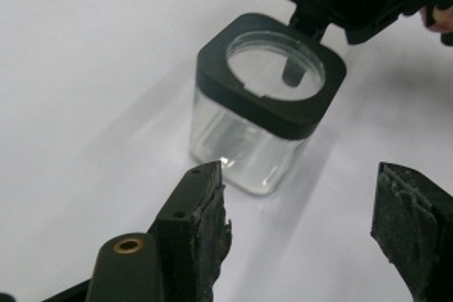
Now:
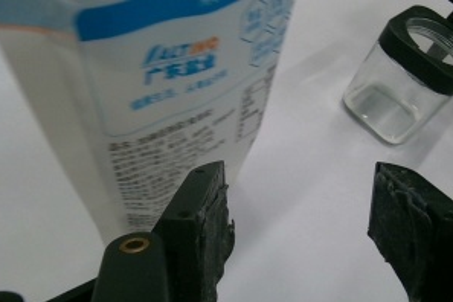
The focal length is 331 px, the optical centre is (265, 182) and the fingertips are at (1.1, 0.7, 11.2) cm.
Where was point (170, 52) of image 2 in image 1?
out of view
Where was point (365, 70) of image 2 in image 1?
[200, 117]
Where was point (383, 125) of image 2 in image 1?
[250, 170]
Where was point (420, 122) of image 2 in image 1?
[284, 168]
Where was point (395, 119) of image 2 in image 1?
[264, 157]
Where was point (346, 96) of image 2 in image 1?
[195, 144]
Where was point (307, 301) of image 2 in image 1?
out of view
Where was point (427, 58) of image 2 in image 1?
[259, 101]
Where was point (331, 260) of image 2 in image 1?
out of view
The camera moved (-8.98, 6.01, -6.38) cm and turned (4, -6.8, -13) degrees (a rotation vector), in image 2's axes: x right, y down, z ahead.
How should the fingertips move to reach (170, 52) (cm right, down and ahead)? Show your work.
Same point in image 1: out of view, so can't triangulate
Estimated depth ≈ 9.4 cm
Right of the camera = (x − centre x) × depth ÷ focal length = (170 − 265) × 9.4 ÷ 331 = -2.7 cm
Down from the camera = (y − centre y) × depth ÷ focal length = (52 − 182) × 9.4 ÷ 331 = -3.7 cm
From the fingertips = (right, down, depth) − fingertips = (-2.7, -3.7, 9.4) − (1.1, 0.7, 11.2) = (-3.8, -4.4, -1.8) cm
Between the fingers? no
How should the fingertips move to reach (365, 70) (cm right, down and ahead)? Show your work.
Same point in image 1: (200, 117)
Lens distortion: small
Corrected for the turn = (200, 117) rotated by (-4, 6.8, 13) degrees = (253, 133)
Parallax in x = 253 − 365 = -112 px
Pixels from centre = 253 − 265 = -12 px
Depth = (focal length × move right − pixels from centre × move ahead) ÷ parallax = (331 × (-8.98) − (-12) × (-6.38)) ÷ (-112) = (-2972.38 − 76.56) ÷ (-112) = -3048.94 ÷ (-112) = 27.2 cm
Right of the camera = (x − centre x) × depth ÷ focal length = (365 − 265) × 27.2 ÷ 331 = 8.2 cm
Down from the camera = (y − centre y) × depth ÷ focal length = (70 − 182) × 27.2 ÷ 331 = -9.2 cm
From the fingertips = (right, down, depth) − fingertips = (8.2, -9.2, 27.2) − (1.1, 0.7, 11.2) = (7.1, -9.9, 16.0) cm
Between the fingers? no
